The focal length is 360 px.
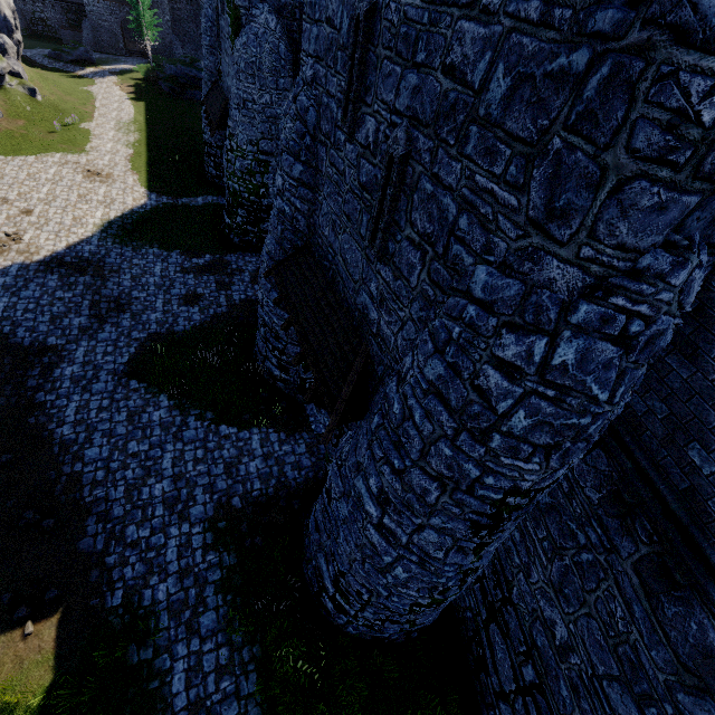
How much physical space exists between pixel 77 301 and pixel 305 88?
1338 cm

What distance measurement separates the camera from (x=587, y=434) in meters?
3.97

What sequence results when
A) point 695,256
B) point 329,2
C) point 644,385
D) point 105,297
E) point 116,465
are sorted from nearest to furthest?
point 695,256 → point 644,385 → point 329,2 → point 116,465 → point 105,297

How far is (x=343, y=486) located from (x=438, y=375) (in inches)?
155

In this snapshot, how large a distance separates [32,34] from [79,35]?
6.15 m

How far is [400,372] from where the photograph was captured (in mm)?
6395

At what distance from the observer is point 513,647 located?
779cm

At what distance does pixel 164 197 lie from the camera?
77.0 feet

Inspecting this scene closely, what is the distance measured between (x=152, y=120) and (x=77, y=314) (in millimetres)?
28061

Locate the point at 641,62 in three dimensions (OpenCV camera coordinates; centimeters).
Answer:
(210, -218, 264)

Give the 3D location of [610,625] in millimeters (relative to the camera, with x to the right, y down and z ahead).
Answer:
(3965, 4192, 5602)

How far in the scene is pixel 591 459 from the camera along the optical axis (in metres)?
6.08

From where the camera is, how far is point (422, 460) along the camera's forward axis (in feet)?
17.7

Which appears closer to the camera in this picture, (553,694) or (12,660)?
(553,694)

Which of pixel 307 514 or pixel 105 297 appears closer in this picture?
pixel 307 514

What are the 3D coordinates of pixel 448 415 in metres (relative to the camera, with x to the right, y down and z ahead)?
(1.23, 0.78, 4.83)

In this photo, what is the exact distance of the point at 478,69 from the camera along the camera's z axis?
4.00m

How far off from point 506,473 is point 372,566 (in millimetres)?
4023

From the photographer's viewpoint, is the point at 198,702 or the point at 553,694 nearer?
the point at 553,694

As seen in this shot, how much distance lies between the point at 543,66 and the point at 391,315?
3979mm

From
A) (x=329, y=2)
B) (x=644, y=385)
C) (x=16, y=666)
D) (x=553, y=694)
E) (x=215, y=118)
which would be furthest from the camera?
(x=215, y=118)

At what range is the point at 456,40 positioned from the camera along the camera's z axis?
13.9 feet

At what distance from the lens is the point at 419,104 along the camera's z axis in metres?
5.02
